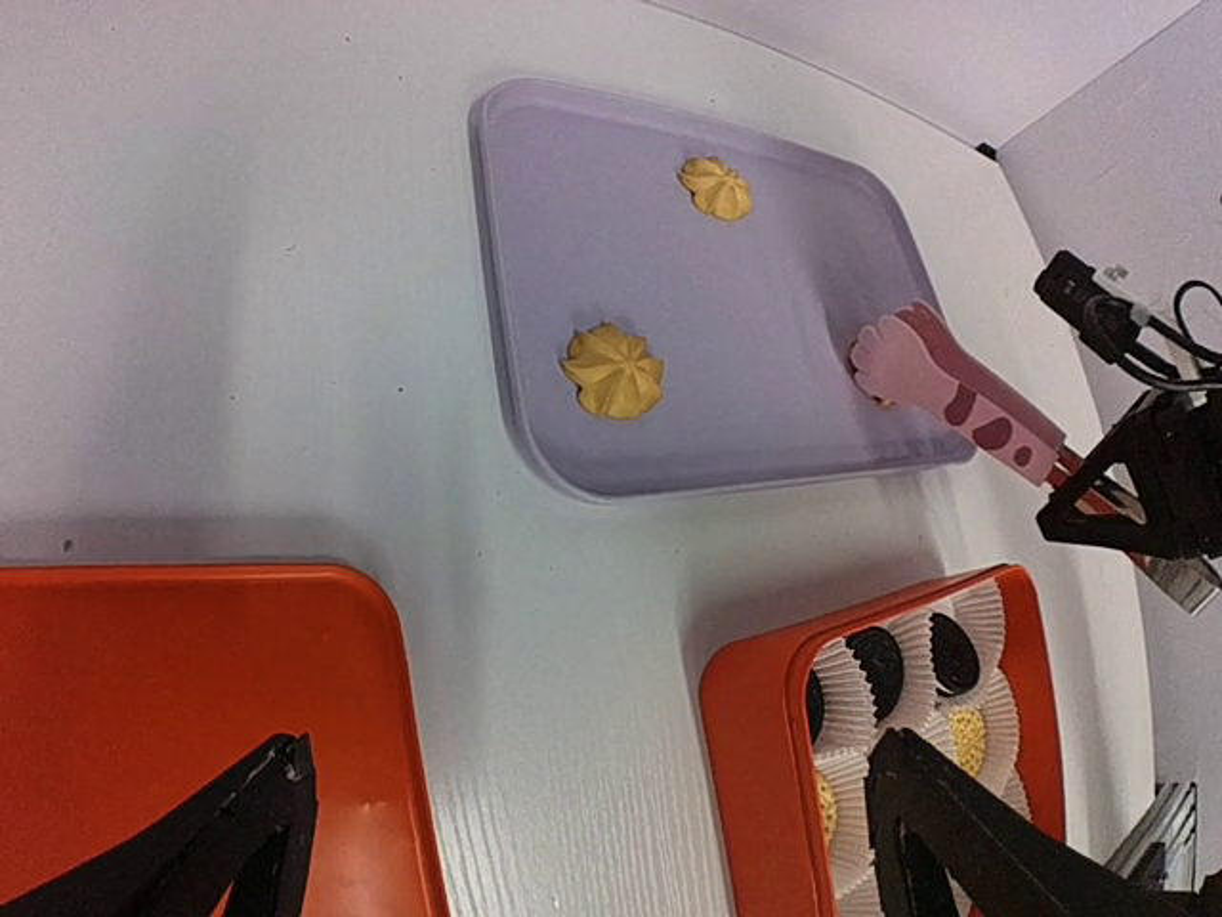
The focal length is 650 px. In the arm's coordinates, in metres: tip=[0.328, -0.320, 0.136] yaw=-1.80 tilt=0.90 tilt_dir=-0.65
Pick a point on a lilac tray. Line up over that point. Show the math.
Lilac tray: at (753, 306)
Where the gripper would land: (423, 725)
Gap right in the picture ~ 0.152 m
Gap up in the picture ~ 0.199 m
Picture right, in the arm's axes = (cos(yaw), sin(yaw)) = (cos(-1.80), sin(-1.80)) = (-0.227, -0.974)
Picture up, in the arm's axes = (-sin(yaw), cos(yaw)) = (0.974, -0.227)
Move = gap right * picture right + gap up * picture up = 0.152 * (-0.227, -0.974) + 0.199 * (0.974, -0.227) = (0.159, -0.193) m
Target = tip + move = (0.328, -0.320) + (0.159, -0.193) = (0.487, -0.513) m
Length of the move = sqrt(0.159**2 + (-0.193)**2) = 0.250 m
Lined up already (within 0.02 m)? 0.250 >= 0.02, so no
